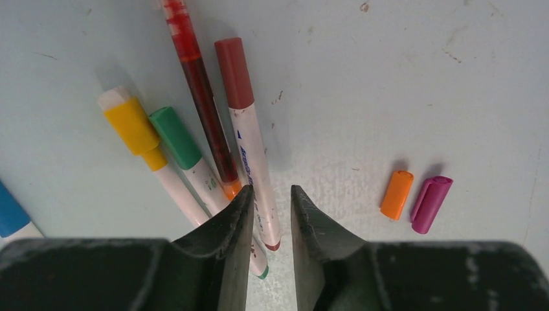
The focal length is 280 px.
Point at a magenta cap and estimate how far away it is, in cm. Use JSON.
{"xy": [435, 188], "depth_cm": 17.6}
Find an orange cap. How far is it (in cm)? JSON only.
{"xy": [401, 181], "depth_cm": 17.0}
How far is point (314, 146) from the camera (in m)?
0.157
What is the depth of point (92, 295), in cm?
3.0
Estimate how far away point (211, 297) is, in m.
0.059
